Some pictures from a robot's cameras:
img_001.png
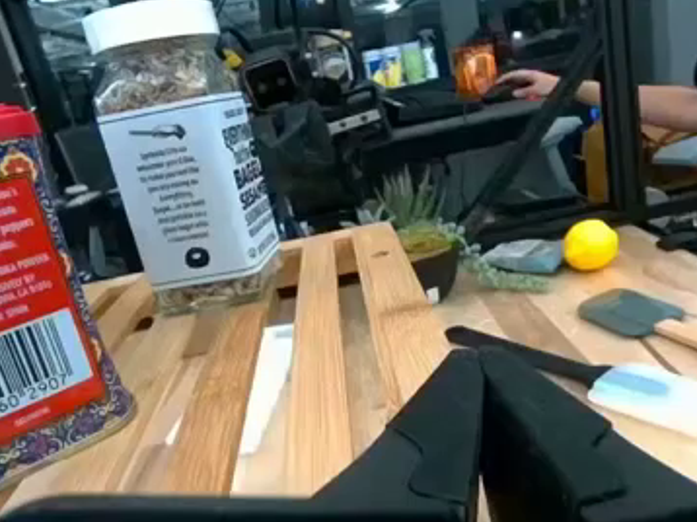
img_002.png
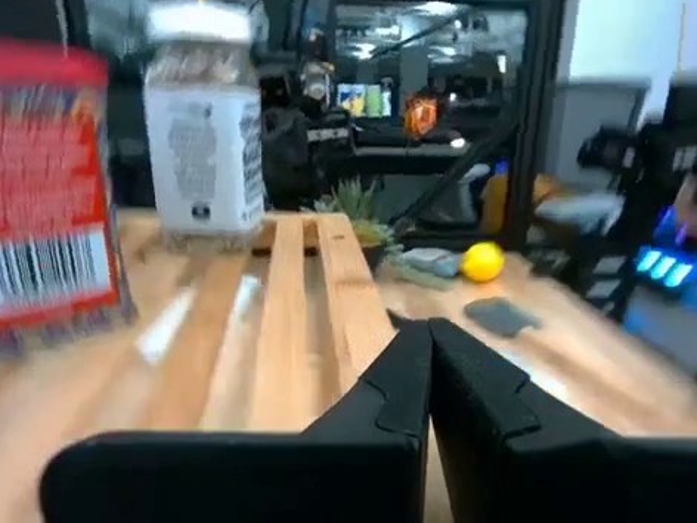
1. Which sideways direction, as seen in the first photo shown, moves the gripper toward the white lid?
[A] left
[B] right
A
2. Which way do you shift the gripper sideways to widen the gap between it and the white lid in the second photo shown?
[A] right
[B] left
A
